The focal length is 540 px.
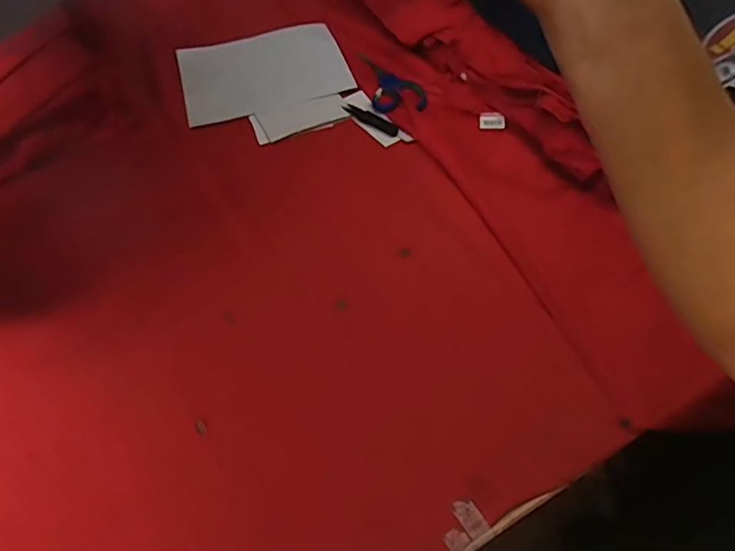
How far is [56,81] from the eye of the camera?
0.69 meters

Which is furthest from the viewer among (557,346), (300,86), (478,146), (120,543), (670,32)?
(300,86)

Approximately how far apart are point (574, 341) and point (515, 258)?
0.366 ft

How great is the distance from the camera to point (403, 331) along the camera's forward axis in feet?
1.93

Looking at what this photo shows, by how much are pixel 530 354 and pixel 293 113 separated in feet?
1.56

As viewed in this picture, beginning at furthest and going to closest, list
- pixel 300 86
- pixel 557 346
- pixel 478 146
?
pixel 300 86
pixel 478 146
pixel 557 346

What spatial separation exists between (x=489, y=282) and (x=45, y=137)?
2.006ft

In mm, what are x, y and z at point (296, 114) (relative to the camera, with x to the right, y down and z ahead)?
(-105, -235, 784)

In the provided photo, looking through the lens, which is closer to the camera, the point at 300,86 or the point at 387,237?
the point at 387,237

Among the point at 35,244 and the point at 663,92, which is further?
the point at 35,244

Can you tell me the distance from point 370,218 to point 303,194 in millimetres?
95

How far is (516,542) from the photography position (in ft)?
2.61

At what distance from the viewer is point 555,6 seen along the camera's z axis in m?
0.26

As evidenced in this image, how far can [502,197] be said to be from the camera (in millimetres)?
669

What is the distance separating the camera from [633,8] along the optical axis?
245 mm

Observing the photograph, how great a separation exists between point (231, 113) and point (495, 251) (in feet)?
1.44

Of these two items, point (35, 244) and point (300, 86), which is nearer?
point (35, 244)

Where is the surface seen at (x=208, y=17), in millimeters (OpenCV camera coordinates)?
(-304, -494, 1018)

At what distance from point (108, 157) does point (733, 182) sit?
0.71m

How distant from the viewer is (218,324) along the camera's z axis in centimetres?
57.8

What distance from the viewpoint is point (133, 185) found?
697 mm

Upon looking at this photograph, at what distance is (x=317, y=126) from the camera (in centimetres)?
77.2

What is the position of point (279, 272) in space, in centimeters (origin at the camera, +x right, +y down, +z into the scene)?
(-10.0, -0.3, 60.5)
